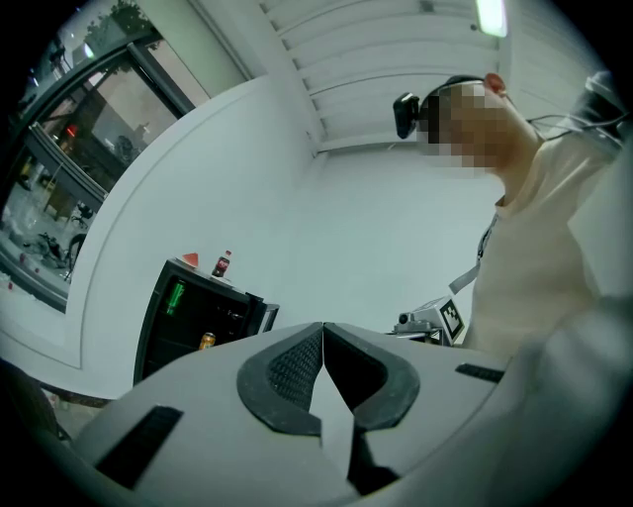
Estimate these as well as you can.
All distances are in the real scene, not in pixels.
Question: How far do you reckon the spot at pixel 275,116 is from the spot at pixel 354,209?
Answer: ~106.9 cm

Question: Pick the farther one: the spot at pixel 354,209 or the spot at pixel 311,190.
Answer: The spot at pixel 311,190

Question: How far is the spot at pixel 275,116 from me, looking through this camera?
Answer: ~100.4 cm

